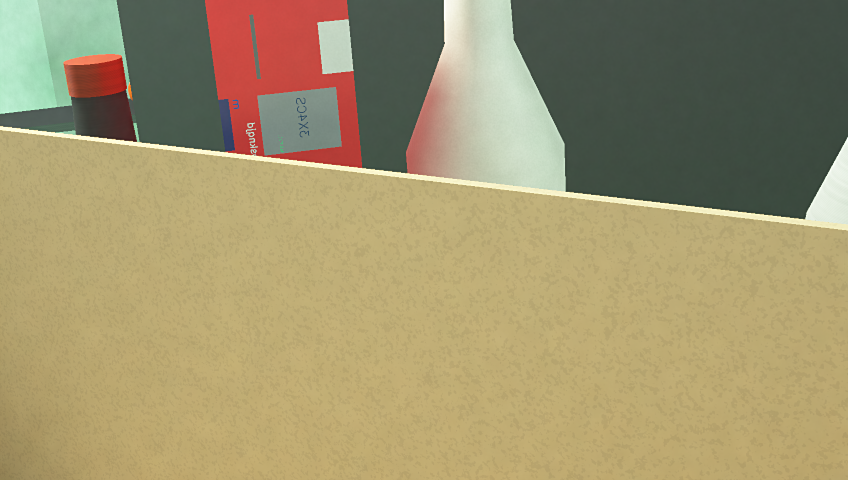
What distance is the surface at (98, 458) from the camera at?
517 millimeters.
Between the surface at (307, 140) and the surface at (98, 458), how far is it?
196 millimeters.
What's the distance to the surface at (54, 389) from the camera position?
519 millimeters.
